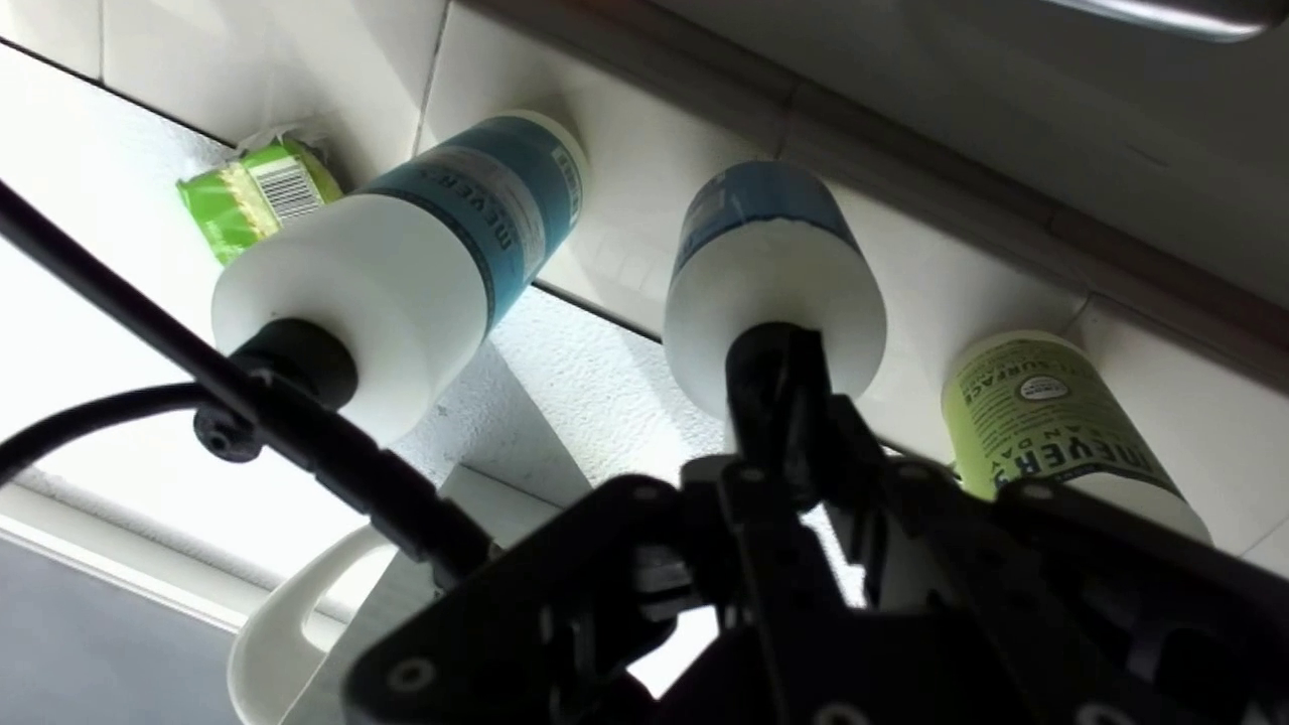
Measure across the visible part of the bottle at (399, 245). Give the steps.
Physical span: about 5.5 cm
Edges: (341, 199), (497, 321)
Span in pixels = sqrt((497 - 341)^2 + (321 - 199)^2) = 198 px
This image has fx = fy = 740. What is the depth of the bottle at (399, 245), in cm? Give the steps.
Distance = focal length * physical span / span in pixels = 740 * 5.5 / 198 = 20.6 cm
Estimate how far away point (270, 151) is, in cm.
33.1
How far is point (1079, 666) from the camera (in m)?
0.07
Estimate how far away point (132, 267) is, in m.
0.40
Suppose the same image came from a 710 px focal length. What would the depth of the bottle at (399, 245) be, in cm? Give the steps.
Distance = focal length * physical span / span in pixels = 710 * 5.5 / 198 = 19.7 cm
